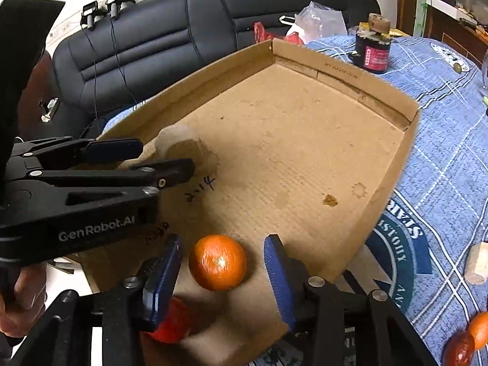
The orange located at (216,259) has a width of 3.2 cm.
The straight-line distance between the cardboard box located at (307,139) and the orange located at (216,259) is 13.2 cm.
The orange located at (216,259) is at a depth of 11.6 cm.
